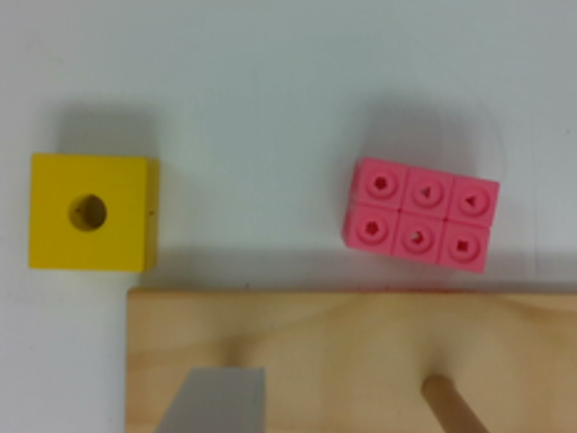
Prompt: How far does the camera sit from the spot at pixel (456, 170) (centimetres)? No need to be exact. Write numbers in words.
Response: thirty-six centimetres

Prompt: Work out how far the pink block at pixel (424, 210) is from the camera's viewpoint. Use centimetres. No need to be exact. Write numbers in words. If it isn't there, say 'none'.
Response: thirty-two centimetres

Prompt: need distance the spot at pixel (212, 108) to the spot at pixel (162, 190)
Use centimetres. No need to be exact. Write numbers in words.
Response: five centimetres

